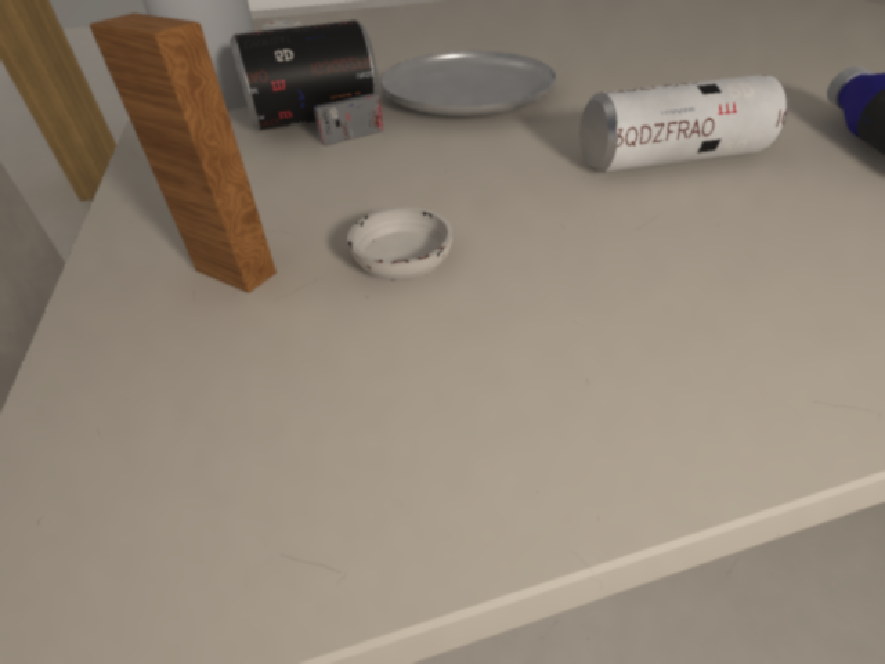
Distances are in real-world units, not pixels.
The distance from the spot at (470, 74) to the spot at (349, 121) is 18.6 cm.
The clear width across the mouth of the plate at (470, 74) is 16.4 cm.
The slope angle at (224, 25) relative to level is 88 deg.
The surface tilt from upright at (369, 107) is 0 deg.
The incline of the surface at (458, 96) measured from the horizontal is 0 deg.
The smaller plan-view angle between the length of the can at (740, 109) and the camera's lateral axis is 12 deg.
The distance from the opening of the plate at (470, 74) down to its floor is 1.4 cm.
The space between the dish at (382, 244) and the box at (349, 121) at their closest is 15.2 cm.
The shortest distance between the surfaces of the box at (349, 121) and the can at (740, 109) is 16.6 cm.
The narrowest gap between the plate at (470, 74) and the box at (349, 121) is 2.9 cm.
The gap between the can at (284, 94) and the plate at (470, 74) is 1.2 cm.
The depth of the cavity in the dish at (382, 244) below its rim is 1.3 cm.
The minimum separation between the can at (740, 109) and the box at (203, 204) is 23.0 cm.
